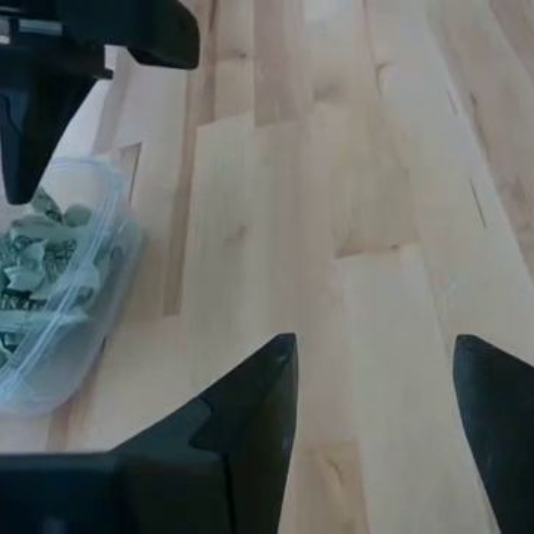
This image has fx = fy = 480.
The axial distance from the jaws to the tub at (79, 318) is 11.5 centimetres.
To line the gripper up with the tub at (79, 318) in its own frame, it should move 13.5 centimetres to the left and 4.6 centimetres down.
